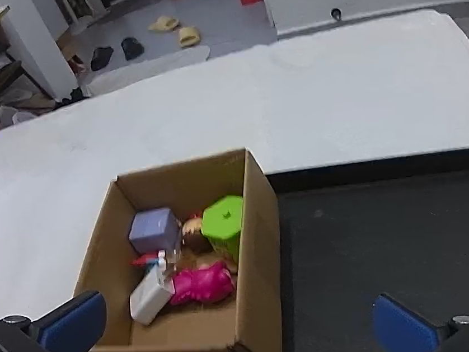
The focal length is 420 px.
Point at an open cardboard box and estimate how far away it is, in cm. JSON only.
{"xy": [261, 311], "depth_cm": 30.0}
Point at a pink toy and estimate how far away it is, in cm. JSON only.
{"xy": [202, 284], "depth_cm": 36.8}
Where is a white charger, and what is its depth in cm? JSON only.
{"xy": [150, 300], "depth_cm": 36.4}
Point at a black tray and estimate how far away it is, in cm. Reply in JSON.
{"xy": [395, 250], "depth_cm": 36.3}
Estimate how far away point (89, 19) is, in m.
3.00
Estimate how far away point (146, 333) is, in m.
0.37
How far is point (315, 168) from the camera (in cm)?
42.4
